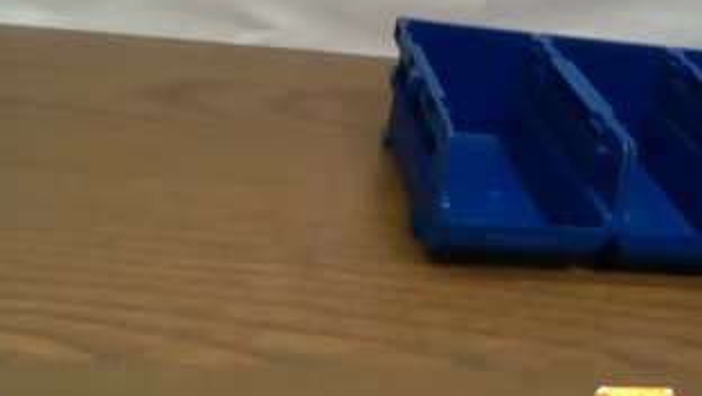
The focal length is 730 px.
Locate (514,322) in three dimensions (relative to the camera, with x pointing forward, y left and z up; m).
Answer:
(0.370, -0.081, -0.062)

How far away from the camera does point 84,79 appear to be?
50.8 cm

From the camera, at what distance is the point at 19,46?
0.53 metres

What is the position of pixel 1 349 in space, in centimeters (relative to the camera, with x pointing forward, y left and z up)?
(30.6, 14.8, -6.4)

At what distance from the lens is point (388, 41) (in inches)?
23.91

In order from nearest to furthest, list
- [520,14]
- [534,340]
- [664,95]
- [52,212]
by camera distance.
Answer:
[534,340], [52,212], [664,95], [520,14]

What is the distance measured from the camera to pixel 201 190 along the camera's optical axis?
1.390ft

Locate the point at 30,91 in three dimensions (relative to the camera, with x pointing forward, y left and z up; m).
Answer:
(0.484, 0.218, 0.073)

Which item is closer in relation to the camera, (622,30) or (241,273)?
(241,273)

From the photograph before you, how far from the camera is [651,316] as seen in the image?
39.2 cm

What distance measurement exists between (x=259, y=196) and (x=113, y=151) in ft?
0.32

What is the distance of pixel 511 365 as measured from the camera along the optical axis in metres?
0.35

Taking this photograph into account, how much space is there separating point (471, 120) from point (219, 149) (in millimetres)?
176

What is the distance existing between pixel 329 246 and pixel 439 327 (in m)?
0.08

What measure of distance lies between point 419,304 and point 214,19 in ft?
1.05

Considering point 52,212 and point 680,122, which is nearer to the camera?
point 52,212

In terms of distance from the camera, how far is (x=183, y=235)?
38.8 cm

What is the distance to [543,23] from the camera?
2.019 ft

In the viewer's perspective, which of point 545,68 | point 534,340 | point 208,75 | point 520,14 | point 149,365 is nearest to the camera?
point 149,365

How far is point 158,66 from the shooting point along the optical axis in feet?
1.78

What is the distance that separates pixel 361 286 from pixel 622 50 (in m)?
0.26

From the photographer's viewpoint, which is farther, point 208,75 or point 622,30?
point 622,30

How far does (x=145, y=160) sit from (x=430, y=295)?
19.1cm
